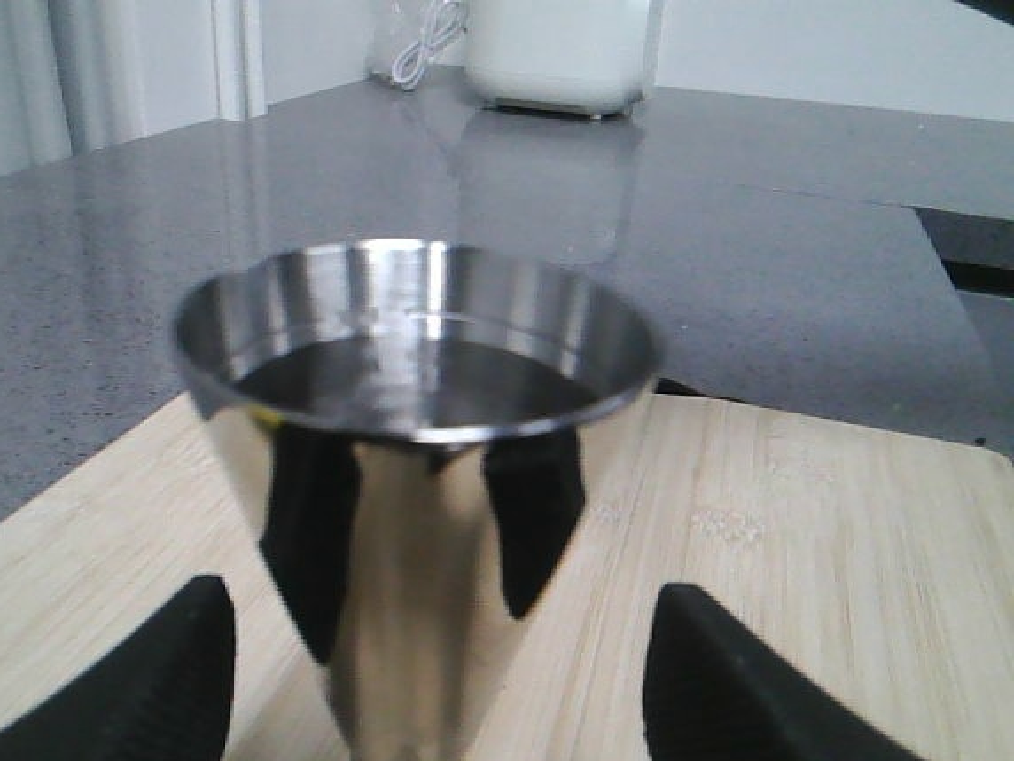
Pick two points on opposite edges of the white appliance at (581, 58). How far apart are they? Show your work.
Physical span ≈ 19.9 cm
Edges: (467, 58), (651, 58)
Span in pixels = 651 - 467 = 184 px
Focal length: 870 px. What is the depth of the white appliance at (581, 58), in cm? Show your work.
Distance = focal length · physical span / span in pixels = 870 · 19.9 / 184 = 94.1 cm
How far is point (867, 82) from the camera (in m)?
1.14
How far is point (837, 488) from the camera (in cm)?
27.9
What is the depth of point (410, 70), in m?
1.09
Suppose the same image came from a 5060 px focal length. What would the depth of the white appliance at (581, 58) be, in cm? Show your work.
Distance = focal length · physical span / span in pixels = 5060 · 19.9 / 184 = 547.2 cm
